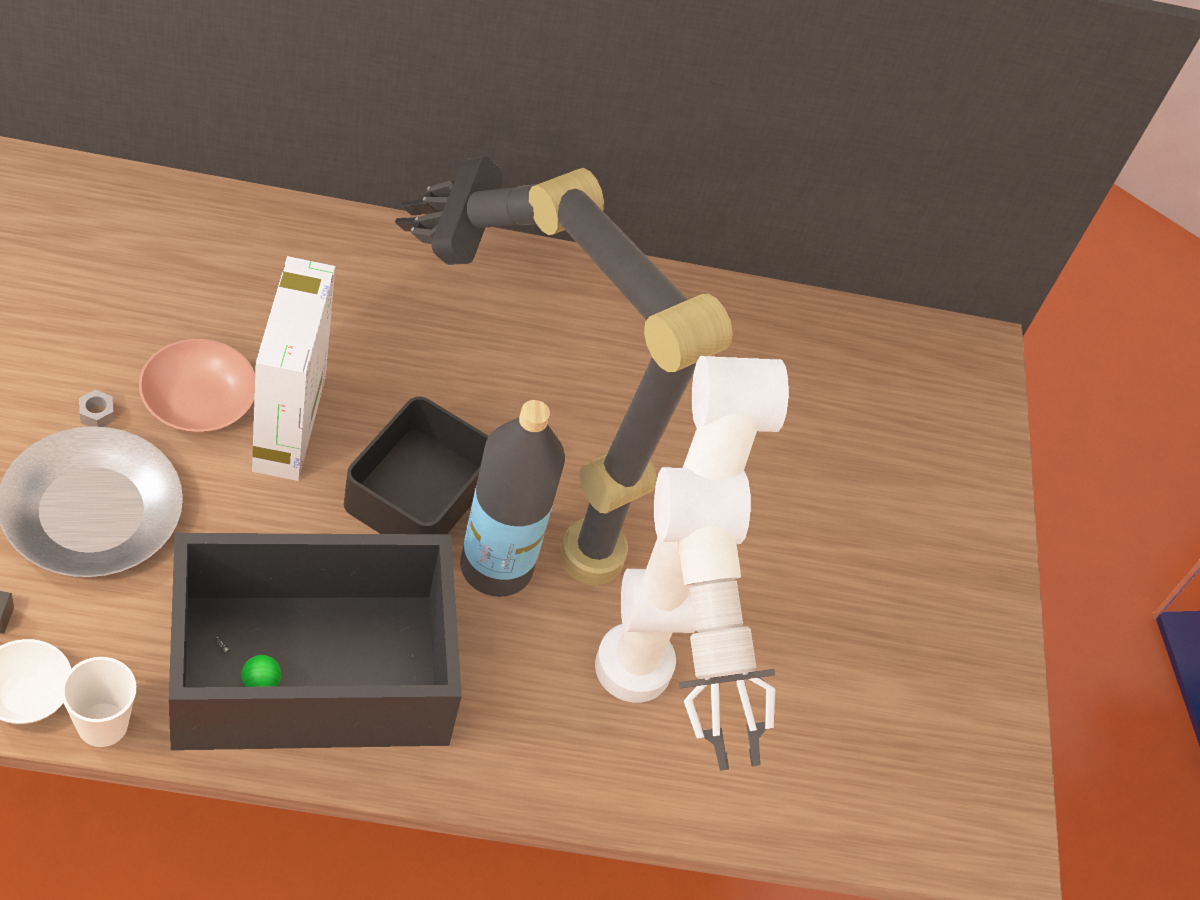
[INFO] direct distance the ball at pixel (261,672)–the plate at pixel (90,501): 0.3 metres.
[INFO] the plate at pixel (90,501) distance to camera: 2.1 metres.
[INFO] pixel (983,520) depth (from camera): 2.3 metres.
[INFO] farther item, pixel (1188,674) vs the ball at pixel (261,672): Pixel (1188,674).
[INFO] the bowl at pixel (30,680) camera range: 1.9 metres.
